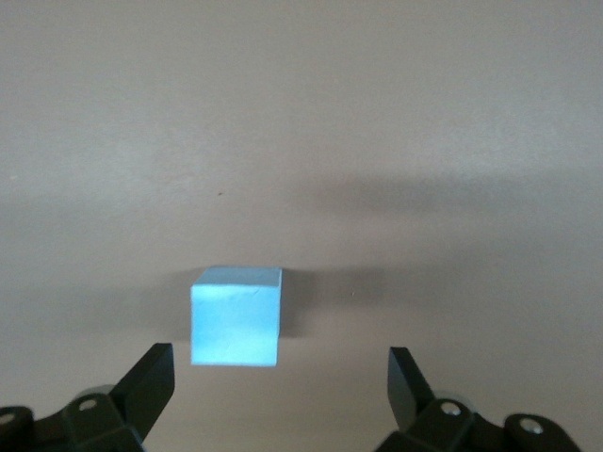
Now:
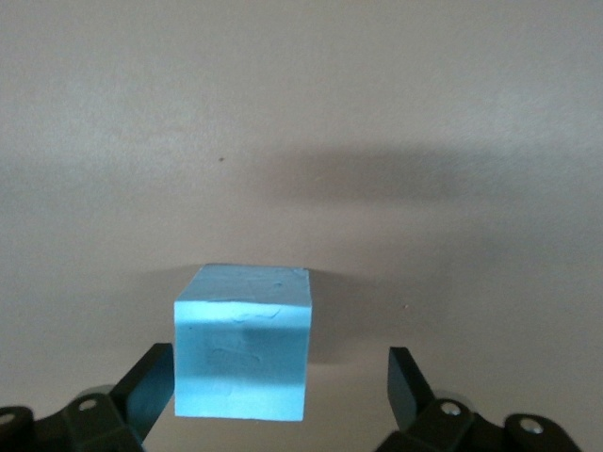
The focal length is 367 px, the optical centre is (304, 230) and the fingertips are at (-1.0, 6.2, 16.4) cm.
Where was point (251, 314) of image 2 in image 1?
[241, 292]
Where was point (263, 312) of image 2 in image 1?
[249, 290]
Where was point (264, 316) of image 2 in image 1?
[250, 293]
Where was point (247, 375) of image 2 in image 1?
[239, 333]
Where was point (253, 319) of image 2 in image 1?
[243, 295]
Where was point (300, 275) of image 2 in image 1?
[275, 271]
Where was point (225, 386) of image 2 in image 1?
[225, 341]
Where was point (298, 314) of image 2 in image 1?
[271, 291]
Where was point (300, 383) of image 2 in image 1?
[273, 338]
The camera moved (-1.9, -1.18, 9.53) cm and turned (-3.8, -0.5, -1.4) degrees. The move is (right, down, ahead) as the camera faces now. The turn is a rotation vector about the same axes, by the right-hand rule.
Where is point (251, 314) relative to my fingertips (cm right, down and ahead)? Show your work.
Match in image 1: (241, 292)
Lens distortion: small
With the camera's turn undone = (241, 292) rotated by (3.8, 0.5, 1.4) degrees = (244, 266)
Parallax in y = 266 - 314 = -48 px
Pixels from centre = 266 - 230 = 36 px
Depth = (focal length · move down - pixels from centre · move ahead) / parallax = (367 · (-1.18) - 36 · 9.53) / (-48) = (-433.06 - 343.08) / (-48) = -776.14 / (-48) = 16.2 cm
Right of the camera = (x - centre x) · depth / focal length = (251 - 304) · 16.2 / 367 = -2.3 cm
Down from the camera = (y - centre y) · depth / focal length = (314 - 230) · 16.2 / 367 = 3.7 cm
Offset = (right, down, depth) - fingertips = (-2.3, 3.7, 16.2) - (-1.0, 6.2, 16.4) = (-1.3, -2.5, -0.2) cm
Would the fingertips close on that exact spot? no
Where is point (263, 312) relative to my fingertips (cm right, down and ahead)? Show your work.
Match in image 1: (249, 290)
Lens distortion: small
With the camera's turn undone = (249, 290) rotated by (3.8, 0.5, 1.4) degrees = (252, 264)
Parallax in y = 264 - 312 = -48 px
Pixels from centre = 264 - 230 = 34 px
Depth = (focal length · move down - pixels from centre · move ahead) / parallax = (367 · (-1.18) - 34 · 9.53) / (-48) = (-433.06 - 324.02) / (-48) = -757.08 / (-48) = 15.8 cm
Right of the camera = (x - centre x) · depth / focal length = (263 - 304) · 15.8 / 367 = -1.8 cm
Down from the camera = (y - centre y) · depth / focal length = (312 - 230) · 15.8 / 367 = 3.5 cm
Offset = (right, down, depth) - fingertips = (-1.8, 3.5, 15.8) - (-1.0, 6.2, 16.4) = (-0.8, -2.7, -0.6) cm
Would the fingertips close on that exact spot? no
